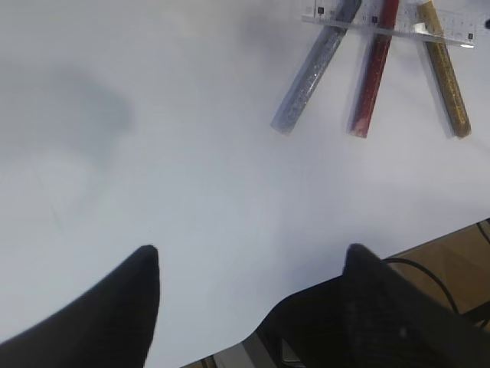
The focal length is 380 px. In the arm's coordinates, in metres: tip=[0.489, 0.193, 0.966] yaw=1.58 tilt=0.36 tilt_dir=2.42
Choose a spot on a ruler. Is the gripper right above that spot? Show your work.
Ruler: pixel (458, 26)
Going straight down, the gripper lands at: (191, 185)
Gap right in the image ≈ 0.254 m
Gap up in the image ≈ 0.145 m
Image right, in the arm's axes = (cos(yaw), sin(yaw)) = (cos(1.58), sin(1.58)) = (-0.009, 1.000)
Image up, in the arm's axes = (-sin(yaw), cos(yaw)) = (-1.000, -0.009)
Move = gap right · image right + gap up · image up = 0.254 · (-0.009, 1.000) + 0.145 · (-1.000, -0.009) = (-0.147, 0.253) m
Goal = tip + move = (0.489, 0.193) + (-0.147, 0.253) = (0.342, 0.446) m
Length of the move = √((-0.147)² + 0.253²) = 0.293 m
Lined up (within 0.02 m)? 0.293 ≥ 0.02, so no
